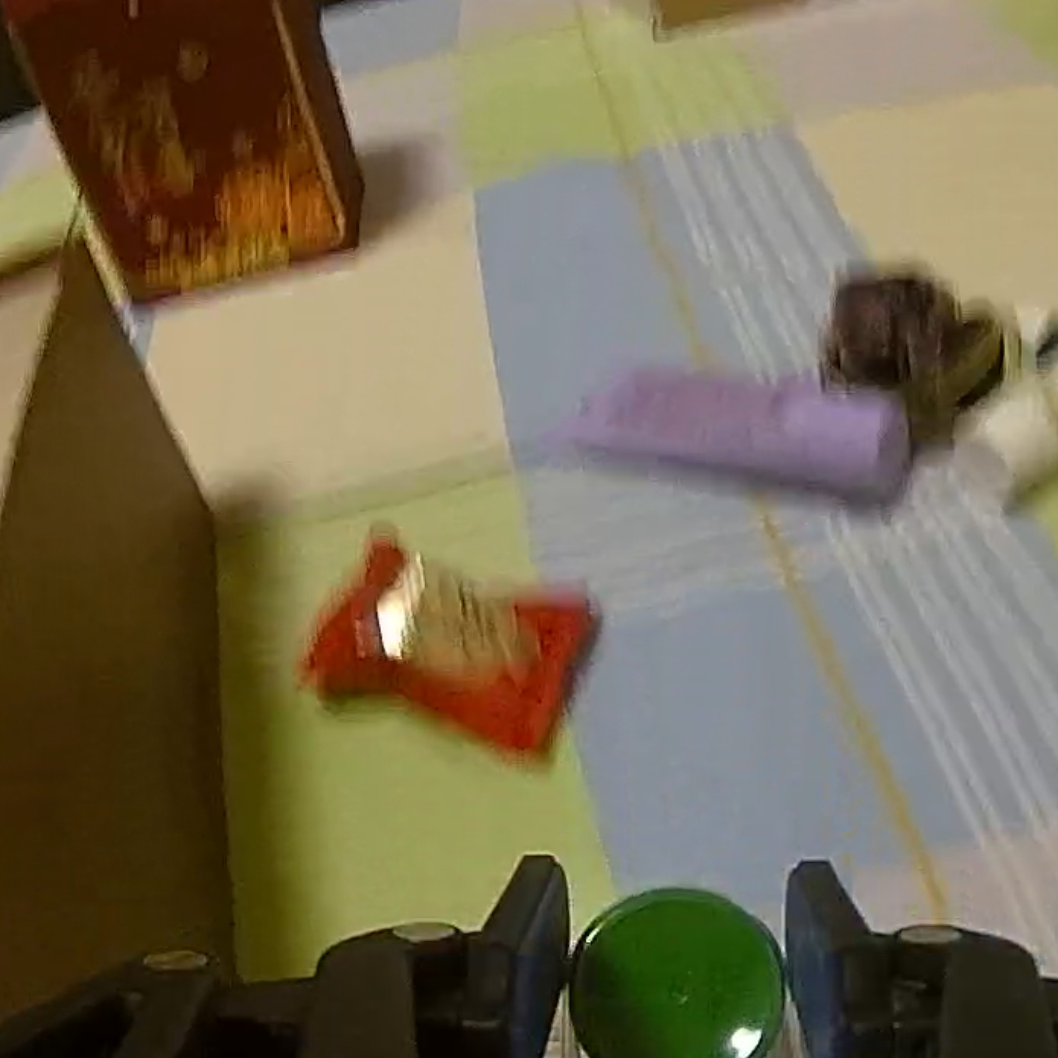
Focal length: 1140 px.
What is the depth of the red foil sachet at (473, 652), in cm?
32.0
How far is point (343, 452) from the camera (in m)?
0.376
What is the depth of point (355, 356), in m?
0.409
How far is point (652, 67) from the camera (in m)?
0.537
